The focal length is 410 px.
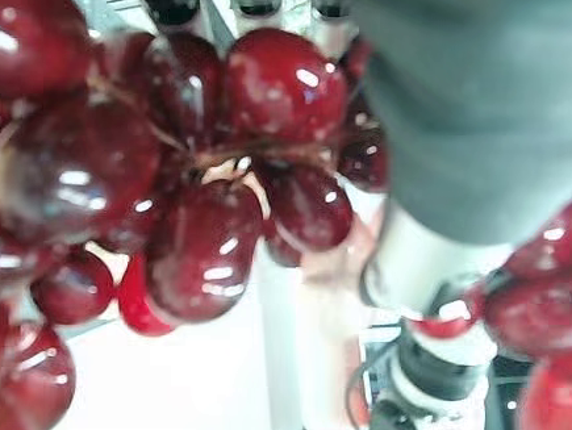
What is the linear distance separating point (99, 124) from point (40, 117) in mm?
11

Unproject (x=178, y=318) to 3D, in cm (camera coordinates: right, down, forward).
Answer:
(-2.5, 2.5, 9.7)

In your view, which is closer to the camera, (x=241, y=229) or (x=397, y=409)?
(x=241, y=229)

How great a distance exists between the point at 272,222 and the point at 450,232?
51 millimetres

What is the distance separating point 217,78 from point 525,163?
0.07m

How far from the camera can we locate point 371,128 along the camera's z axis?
10.9 centimetres

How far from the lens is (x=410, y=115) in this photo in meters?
0.06

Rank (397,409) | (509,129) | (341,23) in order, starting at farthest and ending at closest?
(397,409)
(341,23)
(509,129)

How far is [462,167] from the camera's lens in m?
0.06

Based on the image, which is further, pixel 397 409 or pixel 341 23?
pixel 397 409

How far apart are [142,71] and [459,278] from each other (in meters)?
0.09

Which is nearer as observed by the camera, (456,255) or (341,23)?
(456,255)

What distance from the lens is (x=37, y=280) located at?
0.10 metres

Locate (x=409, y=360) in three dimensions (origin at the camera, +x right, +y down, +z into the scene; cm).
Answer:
(9.3, 11.0, 30.3)

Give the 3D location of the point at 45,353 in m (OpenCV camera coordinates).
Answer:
(-0.058, 0.033, 0.101)

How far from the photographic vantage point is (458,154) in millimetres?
60

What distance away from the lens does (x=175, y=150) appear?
0.10 m

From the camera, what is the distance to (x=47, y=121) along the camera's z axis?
8.0 centimetres

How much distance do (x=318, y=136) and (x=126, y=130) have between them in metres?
0.04

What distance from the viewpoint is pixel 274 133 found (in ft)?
0.32

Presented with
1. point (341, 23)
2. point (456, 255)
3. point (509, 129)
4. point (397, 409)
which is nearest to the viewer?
point (509, 129)

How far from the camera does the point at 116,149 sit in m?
0.08

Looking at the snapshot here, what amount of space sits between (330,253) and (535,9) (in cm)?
7.8
